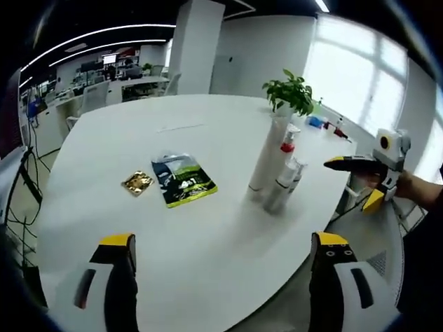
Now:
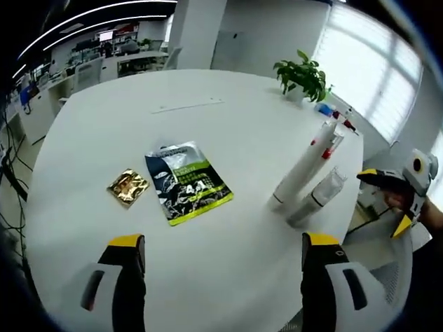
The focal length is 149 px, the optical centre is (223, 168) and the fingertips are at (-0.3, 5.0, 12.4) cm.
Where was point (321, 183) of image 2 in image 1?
[282, 169]
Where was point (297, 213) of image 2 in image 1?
[270, 199]
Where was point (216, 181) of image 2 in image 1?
[204, 179]
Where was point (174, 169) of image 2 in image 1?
[174, 170]
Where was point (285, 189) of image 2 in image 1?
[256, 179]
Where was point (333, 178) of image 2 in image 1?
[289, 163]
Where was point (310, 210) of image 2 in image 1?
[278, 193]
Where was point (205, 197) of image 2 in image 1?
[196, 189]
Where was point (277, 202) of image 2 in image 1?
[252, 190]
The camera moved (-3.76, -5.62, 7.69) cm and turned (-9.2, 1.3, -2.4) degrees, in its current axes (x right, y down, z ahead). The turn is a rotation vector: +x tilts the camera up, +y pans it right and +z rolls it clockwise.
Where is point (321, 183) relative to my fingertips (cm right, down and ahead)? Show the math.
Same point in image 1: (282, 169)
Lens distortion: too large to triangulate
Depth by eye ≈ 17.7 cm
Right of the camera ≈ 13.8 cm
Down from the camera ≈ 2.2 cm
Offset = (right, down, depth) - fingertips = (13.8, 2.2, 17.7) - (-0.3, 5.0, 12.4) = (14.1, -2.8, 5.3) cm
Between the fingers? no
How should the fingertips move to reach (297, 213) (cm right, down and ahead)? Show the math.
Same point in image 1: (270, 199)
Lens distortion: too large to triangulate
Depth by eye ≈ 21.7 cm
Right of the camera ≈ 12.2 cm
Down from the camera ≈ 7.6 cm
Offset = (right, down, depth) - fingertips = (12.2, 7.6, 21.7) - (-0.3, 5.0, 12.4) = (12.5, 2.6, 9.3) cm
Between the fingers? no
